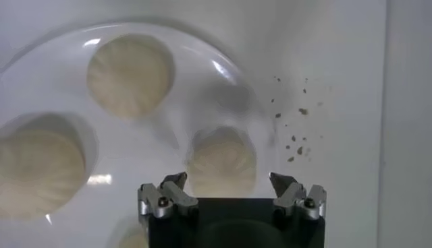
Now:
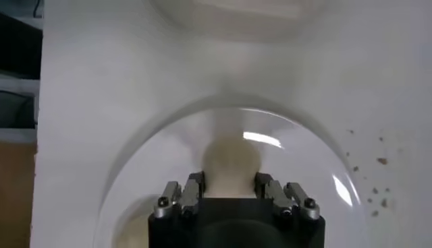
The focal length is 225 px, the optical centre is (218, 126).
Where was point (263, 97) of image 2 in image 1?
[193, 29]
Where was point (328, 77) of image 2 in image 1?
[262, 21]
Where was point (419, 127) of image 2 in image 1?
[338, 84]
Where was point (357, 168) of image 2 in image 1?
[279, 114]
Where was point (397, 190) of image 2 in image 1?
[312, 139]
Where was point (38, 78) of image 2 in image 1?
out of view
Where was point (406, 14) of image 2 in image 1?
out of view
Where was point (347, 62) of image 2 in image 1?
[282, 10]
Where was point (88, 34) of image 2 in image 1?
out of view
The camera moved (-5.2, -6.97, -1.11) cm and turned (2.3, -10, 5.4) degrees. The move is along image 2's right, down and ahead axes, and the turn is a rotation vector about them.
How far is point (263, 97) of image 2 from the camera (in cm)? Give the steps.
In image 1: (193, 29)
Lens distortion: small
With the camera's turn undone = (193, 29) rotated by (-2.3, 10, -5.4) degrees = (224, 41)
Parallax in y = 41 - 97 = -56 px
Pixels from centre = 41 - 126 = -85 px
Depth = (focal length × move down - pixels from centre × move ahead) / parallax = (225 × (-6.97) - (-85) × (-1.11)) / (-56) = (-1568.25 - 94.35) / (-56) = -1662.6 / (-56) = 29.7 cm
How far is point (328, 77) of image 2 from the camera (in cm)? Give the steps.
In image 1: (262, 21)
Lens distortion: small
With the camera's turn undone = (262, 21) rotated by (-2.3, 10, -5.4) degrees = (293, 22)
Parallax in y = 22 - 77 = -55 px
Pixels from centre = 22 - 126 = -104 px
Depth = (focal length × move down - pixels from centre × move ahead) / parallax = (225 × (-6.97) - (-104) × (-1.11)) / (-55) = (-1568.25 - 115.44) / (-55) = -1683.69 / (-55) = 30.6 cm
